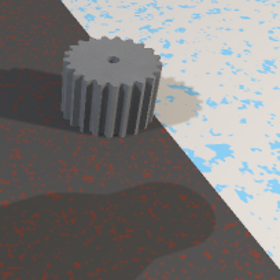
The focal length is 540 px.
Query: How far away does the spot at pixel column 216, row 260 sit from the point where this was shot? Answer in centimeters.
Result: 17.1
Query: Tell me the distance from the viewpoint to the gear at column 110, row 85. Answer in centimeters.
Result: 20.2
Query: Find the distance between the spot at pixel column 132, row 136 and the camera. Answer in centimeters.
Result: 21.7
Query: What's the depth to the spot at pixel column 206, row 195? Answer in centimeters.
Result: 19.5
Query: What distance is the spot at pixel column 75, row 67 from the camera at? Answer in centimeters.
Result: 20.8
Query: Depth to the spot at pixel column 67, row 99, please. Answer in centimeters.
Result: 21.5
